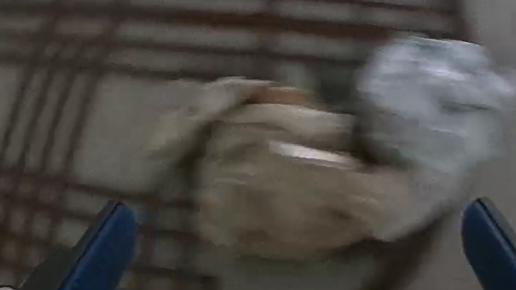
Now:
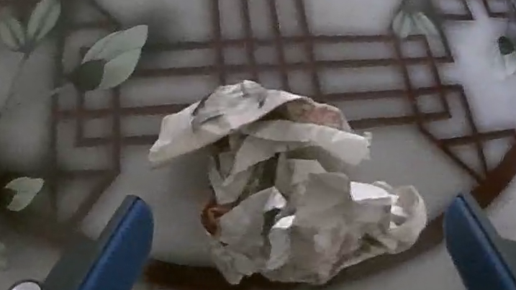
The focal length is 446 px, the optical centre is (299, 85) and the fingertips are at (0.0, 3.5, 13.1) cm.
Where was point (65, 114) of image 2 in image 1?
out of view
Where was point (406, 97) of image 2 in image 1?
[137, 273]
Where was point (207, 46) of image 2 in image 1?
out of view
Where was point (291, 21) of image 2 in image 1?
[58, 160]
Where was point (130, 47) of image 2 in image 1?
out of view
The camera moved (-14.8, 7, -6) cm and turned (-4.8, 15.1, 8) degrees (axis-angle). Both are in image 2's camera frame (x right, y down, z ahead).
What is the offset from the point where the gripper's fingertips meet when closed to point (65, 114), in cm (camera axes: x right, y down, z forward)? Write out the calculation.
In image 1: out of view, so can't triangulate
Depth by eye ≈ 16.8 cm
Right of the camera ≈ -9.8 cm
Down from the camera ≈ 1.2 cm
Offset = (right, down, depth) - fingertips = (-9.8, 1.2, 16.8) - (0.0, 3.5, 13.1) = (-9.8, -2.3, 3.7) cm
If I closed now, would that point be between the fingertips? no
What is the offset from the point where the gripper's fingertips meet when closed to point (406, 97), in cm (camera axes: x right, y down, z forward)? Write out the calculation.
In image 1: (137, 273)
Lens distortion: large, but it has little effect on this depth
Without the rotation = (137, 273) rotated by (4.8, -15.1, -8) degrees = (26, 283)
Shift in x = 26 - 406 = -380 px
Pixels from centre = 26 - 299 = -273 px
Depth = (focal length * move right - pixels from centre * move ahead) / shift = (446 * (-14.8) - (-273) * (-6)) / (-380) = (-6600.8 - 1638) / (-380) = -8238.8 / (-380) = 21.7 cm
Right of the camera = (x - centre x) * depth / focal length = (406 - 299) * 21.7 / 446 = 5.2 cm
Down from the camera = (y - centre y) * depth / focal length = (97 - 85) * 21.7 / 446 = 0.6 cm
Offset = (right, down, depth) - fingertips = (5.2, 0.6, 21.7) - (0.0, 3.5, 13.1) = (5.2, -2.9, 8.6) cm
If I closed now, would that point be between the fingertips? no
